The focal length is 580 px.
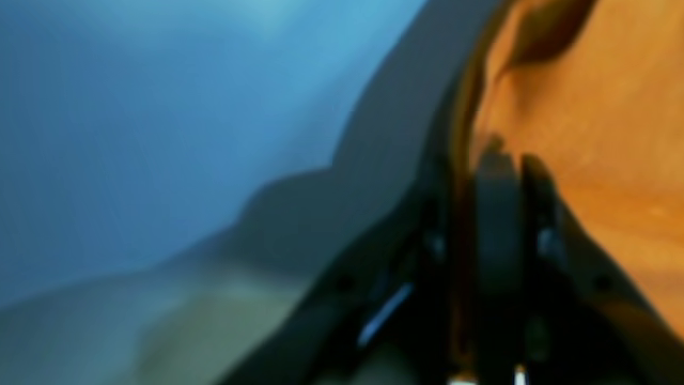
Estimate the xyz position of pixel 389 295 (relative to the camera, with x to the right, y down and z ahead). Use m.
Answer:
(0.007, 0.015, 0.083)

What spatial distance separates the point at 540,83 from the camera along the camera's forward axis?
12.8 centimetres

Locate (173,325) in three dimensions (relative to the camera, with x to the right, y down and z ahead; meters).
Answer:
(-0.032, 0.026, 0.124)

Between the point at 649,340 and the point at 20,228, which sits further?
the point at 20,228

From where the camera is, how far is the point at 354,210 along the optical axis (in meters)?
0.127

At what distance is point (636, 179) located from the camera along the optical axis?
0.442 feet

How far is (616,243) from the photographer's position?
0.135m

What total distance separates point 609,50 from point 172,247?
4.11 inches

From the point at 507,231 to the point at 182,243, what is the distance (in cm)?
6.4

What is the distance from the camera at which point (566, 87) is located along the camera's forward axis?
129 mm

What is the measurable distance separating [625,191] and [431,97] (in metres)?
0.055

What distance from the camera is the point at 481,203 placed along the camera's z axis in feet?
0.324

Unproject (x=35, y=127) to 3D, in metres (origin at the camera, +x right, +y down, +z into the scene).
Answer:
(-0.052, -0.011, 0.118)

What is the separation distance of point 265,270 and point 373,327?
0.163ft

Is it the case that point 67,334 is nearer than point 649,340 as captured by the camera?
No

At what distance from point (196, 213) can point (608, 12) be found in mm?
100

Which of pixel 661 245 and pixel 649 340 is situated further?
pixel 661 245

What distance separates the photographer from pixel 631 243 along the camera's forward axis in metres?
0.135

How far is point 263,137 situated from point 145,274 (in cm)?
3.4

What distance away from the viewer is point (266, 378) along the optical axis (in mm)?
70

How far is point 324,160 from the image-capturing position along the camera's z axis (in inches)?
4.93
